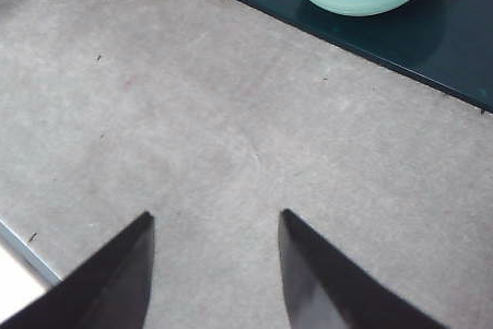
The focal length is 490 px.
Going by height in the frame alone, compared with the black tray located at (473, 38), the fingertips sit lower.
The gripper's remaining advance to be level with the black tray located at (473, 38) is 22.6cm.
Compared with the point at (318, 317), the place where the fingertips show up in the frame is higher.
